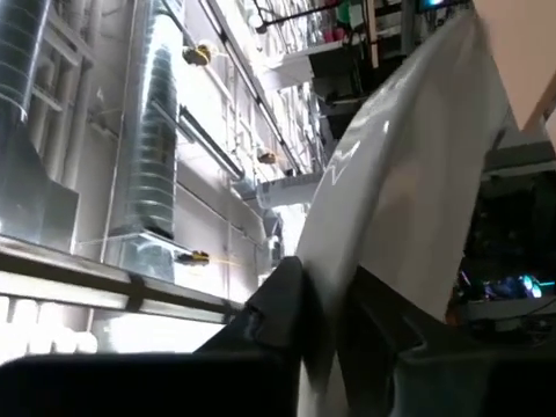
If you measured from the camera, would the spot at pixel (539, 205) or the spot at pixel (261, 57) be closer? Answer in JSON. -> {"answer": "spot at pixel (539, 205)"}
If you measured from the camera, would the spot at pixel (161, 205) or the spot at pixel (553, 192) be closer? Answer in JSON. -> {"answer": "spot at pixel (553, 192)"}
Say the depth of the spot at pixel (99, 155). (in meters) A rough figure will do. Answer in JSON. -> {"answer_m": 2.7}
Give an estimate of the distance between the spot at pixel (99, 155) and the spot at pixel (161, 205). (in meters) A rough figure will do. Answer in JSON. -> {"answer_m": 0.6}
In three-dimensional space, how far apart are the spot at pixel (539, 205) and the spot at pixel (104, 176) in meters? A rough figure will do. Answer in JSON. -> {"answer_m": 2.9}
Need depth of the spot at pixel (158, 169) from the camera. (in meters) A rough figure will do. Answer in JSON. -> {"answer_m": 2.9}
